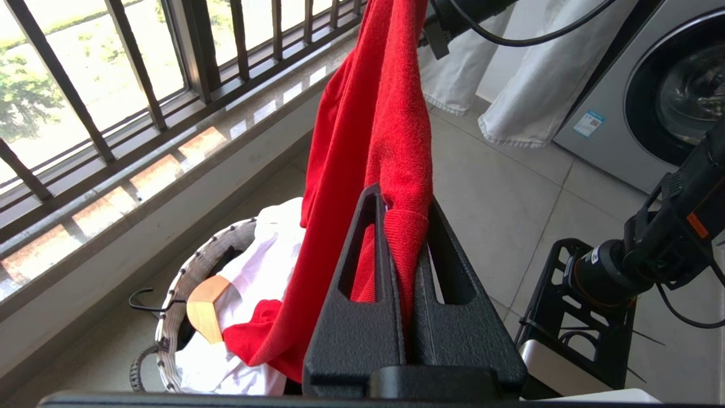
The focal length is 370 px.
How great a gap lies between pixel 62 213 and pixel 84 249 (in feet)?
0.286

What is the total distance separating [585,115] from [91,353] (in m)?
1.779

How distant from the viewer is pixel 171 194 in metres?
0.856

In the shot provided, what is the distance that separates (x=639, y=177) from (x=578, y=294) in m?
1.238

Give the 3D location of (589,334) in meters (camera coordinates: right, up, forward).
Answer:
(0.365, -0.199, 0.587)

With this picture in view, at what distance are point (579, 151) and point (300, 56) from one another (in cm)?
122.9

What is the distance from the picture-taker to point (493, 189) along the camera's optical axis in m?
1.378

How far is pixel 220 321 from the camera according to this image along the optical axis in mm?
634

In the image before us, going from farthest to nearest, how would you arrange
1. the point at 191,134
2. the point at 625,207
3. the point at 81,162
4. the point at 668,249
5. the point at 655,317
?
the point at 625,207 > the point at 655,317 > the point at 191,134 > the point at 81,162 > the point at 668,249

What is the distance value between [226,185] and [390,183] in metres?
1.011

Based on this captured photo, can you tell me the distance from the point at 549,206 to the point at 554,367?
0.998 metres

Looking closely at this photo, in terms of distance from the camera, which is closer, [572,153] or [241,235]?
[241,235]

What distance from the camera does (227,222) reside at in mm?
1109

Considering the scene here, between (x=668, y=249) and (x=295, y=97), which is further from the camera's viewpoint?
(x=295, y=97)

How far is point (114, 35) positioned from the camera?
2.259 ft

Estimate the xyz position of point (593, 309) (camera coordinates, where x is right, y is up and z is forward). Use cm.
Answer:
(36.9, -15.9, 58.4)

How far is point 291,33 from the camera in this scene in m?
1.126

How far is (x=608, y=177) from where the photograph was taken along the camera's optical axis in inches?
60.99

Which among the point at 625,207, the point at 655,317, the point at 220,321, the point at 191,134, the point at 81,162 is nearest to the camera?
the point at 220,321

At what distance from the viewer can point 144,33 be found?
0.756 meters

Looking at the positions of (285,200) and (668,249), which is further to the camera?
(285,200)

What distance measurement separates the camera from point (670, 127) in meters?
1.310

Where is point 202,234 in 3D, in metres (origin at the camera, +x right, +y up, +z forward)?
(-0.467, -0.072, 1.067)
